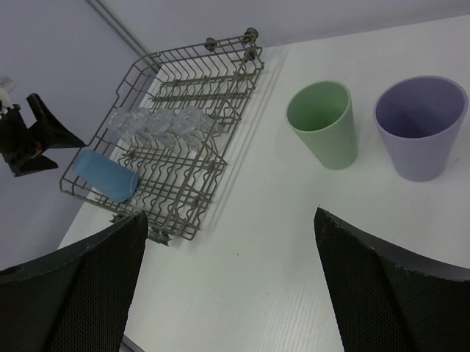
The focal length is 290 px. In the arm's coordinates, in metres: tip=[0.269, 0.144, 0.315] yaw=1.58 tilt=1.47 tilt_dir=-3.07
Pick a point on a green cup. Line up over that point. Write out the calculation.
Green cup: at (320, 117)
Going straight down, the gripper lands at: (347, 305)
Error right in the image ≈ 0.030 m, ignoring height (the point only appears left of the landing spot because of the viewpoint)
Error up in the image ≈ 0.259 m
Image right, in the arm's axes = (cos(yaw), sin(yaw)) = (cos(1.58), sin(1.58)) = (-0.009, 1.000)
Image up, in the arm's axes = (-sin(yaw), cos(yaw)) = (-1.000, -0.009)
Move = error right × image right + error up × image up = 0.030 × (-0.009, 1.000) + 0.259 × (-1.000, -0.009) = (-0.259, 0.028) m
New position = tip + move = (0.269, 0.144) + (-0.259, 0.028) = (0.010, 0.172) m
Length of the move = √((-0.259)² + 0.028²) = 0.261 m
Already lined up (within 0.02 m)? 0.261 ≥ 0.02, so no
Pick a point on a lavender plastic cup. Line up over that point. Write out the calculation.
Lavender plastic cup: at (420, 113)
Going straight down, the gripper lands at: (347, 305)
Error right in the image ≈ 0.150 m
Error up in the image ≈ 0.200 m
Image right, in the arm's axes = (cos(yaw), sin(yaw)) = (cos(1.58), sin(1.58)) = (-0.009, 1.000)
Image up, in the arm's axes = (-sin(yaw), cos(yaw)) = (-1.000, -0.009)
Move = error right × image right + error up × image up = 0.150 × (-0.009, 1.000) + 0.200 × (-1.000, -0.009) = (-0.201, 0.148) m
New position = tip + move = (0.269, 0.144) + (-0.201, 0.148) = (0.068, 0.292) m
Length of the move = √((-0.201)² + 0.148²) = 0.250 m
Already lined up (within 0.02 m)? 0.250 ≥ 0.02, so no
